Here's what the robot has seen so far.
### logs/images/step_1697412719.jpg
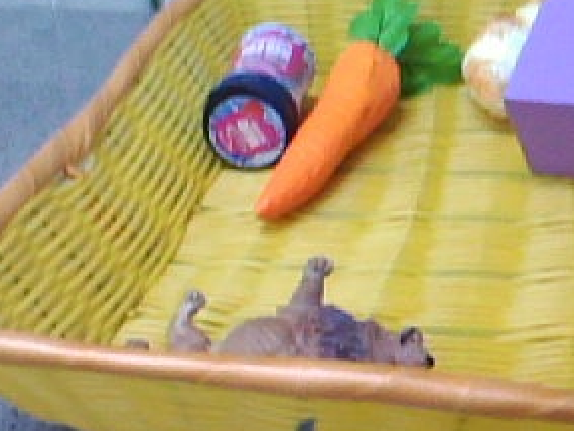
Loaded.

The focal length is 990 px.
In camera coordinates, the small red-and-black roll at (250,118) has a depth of 0.50m.
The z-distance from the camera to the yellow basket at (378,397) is 0.28m.
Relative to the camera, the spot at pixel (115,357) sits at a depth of 0.29m.
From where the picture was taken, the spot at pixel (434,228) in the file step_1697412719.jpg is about 0.46m away.
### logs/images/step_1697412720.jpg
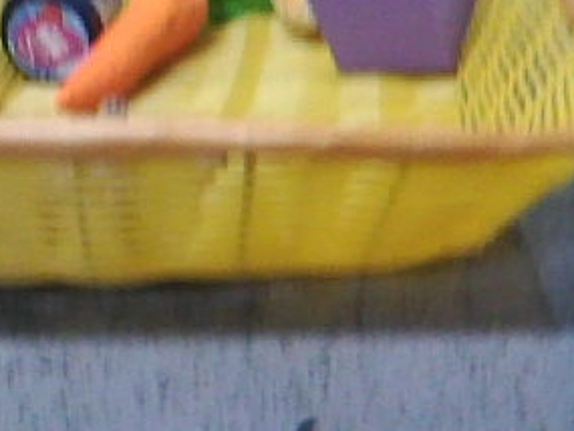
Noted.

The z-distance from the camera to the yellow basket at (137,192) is 0.27m.
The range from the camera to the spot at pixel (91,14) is 0.49m.
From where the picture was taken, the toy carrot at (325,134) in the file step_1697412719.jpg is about 0.50m away.
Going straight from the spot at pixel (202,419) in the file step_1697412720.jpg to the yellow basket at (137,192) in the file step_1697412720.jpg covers 0.06m.
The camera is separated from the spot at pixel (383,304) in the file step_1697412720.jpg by 0.31m.
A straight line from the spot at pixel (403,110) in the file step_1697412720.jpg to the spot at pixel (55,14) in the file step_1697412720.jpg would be 0.17m long.
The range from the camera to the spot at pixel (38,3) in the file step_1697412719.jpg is 0.80m.
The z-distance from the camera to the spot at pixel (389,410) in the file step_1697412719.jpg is 0.28m.
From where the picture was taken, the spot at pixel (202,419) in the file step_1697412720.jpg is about 0.26m away.
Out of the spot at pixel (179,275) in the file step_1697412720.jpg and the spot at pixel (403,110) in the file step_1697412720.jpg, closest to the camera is the spot at pixel (179,275) in the file step_1697412720.jpg.
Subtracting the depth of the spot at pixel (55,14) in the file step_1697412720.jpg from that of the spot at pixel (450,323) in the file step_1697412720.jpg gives -0.18m.
